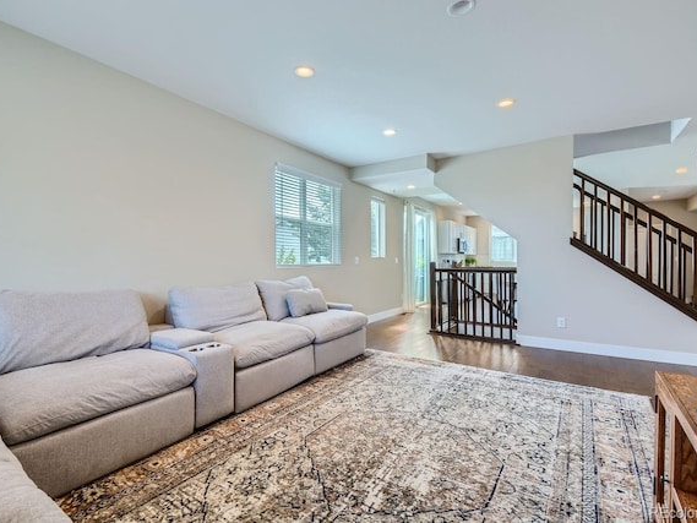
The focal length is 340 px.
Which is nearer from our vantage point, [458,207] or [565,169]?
[565,169]

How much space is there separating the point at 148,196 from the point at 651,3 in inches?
142

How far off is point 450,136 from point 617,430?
323 centimetres

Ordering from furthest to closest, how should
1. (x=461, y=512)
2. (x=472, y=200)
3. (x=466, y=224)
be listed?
(x=466, y=224), (x=472, y=200), (x=461, y=512)

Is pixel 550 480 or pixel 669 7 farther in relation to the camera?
pixel 669 7

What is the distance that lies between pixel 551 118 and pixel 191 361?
4.04 m

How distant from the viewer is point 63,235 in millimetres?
2332

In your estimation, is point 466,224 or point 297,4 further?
point 466,224

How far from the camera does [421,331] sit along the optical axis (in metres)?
5.16

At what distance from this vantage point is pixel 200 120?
324cm

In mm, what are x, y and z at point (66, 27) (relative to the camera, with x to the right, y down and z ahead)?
(-1809, -1499, 2114)

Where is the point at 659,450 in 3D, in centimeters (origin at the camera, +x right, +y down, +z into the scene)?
(124, 75, 141)

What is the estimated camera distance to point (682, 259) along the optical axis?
4079 millimetres

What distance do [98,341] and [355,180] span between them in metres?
4.20

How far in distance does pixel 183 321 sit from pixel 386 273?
4.20m

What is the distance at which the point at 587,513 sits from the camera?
4.95ft

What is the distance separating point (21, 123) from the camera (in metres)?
2.15

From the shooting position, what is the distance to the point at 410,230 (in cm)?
726

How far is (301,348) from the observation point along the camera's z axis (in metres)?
2.98

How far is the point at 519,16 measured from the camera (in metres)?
2.07

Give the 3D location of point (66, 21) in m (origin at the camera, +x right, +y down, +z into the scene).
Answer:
(-1.76, -1.50, 2.06)

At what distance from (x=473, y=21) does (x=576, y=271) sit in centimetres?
323

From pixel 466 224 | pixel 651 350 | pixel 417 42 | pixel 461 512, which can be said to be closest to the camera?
pixel 461 512
